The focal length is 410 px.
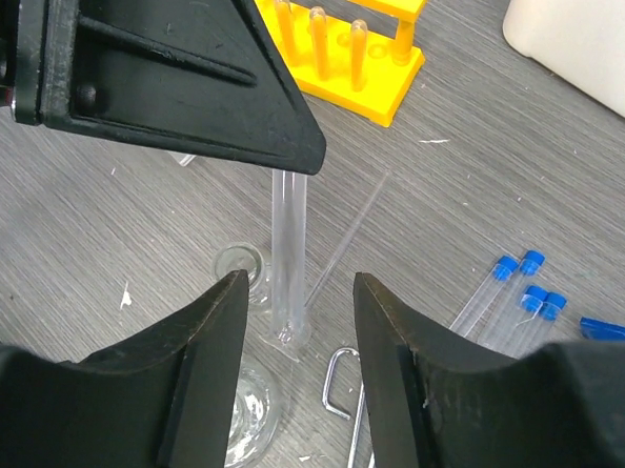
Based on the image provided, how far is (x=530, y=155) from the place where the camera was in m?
0.34

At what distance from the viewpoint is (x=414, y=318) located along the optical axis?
9.9 cm

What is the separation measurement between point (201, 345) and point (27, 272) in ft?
1.17

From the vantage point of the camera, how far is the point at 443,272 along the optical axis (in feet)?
1.06

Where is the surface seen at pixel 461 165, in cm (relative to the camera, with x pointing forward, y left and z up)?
(34.6, -12.4, 5.7)

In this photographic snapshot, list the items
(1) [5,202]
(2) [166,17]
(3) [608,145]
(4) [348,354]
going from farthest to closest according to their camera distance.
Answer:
(1) [5,202]
(3) [608,145]
(4) [348,354]
(2) [166,17]

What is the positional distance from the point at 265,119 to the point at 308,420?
9.74 inches

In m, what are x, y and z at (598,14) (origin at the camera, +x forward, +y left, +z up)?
(0.288, -0.200, 0.154)

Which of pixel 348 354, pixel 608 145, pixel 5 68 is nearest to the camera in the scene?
pixel 5 68

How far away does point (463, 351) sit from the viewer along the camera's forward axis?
0.08 m

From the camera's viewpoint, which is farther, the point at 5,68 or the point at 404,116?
the point at 404,116

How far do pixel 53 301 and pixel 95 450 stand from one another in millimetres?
360

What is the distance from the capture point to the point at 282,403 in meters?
0.31

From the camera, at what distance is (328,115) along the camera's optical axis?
372 millimetres

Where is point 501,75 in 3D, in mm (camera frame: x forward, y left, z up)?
(366, -168, 141)

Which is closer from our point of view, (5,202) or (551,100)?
(551,100)

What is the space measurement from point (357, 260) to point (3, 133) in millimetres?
373

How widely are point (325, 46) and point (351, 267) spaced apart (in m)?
0.18

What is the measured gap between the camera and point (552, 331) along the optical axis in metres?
0.30

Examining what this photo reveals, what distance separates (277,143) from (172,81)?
0.04m

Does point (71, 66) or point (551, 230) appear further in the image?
point (551, 230)

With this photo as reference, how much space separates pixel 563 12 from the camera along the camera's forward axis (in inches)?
12.08

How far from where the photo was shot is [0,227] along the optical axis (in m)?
0.38
